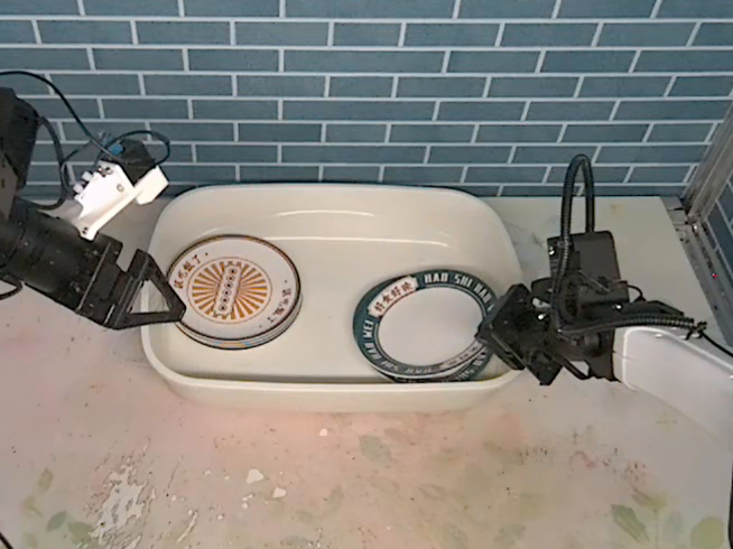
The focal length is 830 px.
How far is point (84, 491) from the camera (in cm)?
94.3
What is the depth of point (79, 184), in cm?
66.4
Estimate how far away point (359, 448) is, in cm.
98.2
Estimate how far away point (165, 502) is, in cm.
93.6
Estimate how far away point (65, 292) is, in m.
0.66
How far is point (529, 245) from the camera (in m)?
1.19
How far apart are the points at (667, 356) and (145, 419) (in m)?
0.60
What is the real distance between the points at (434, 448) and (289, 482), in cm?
17.9
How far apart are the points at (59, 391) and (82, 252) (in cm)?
42.3
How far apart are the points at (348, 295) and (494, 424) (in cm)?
25.4
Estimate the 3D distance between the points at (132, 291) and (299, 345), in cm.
45.3
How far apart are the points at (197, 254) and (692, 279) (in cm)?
69.6
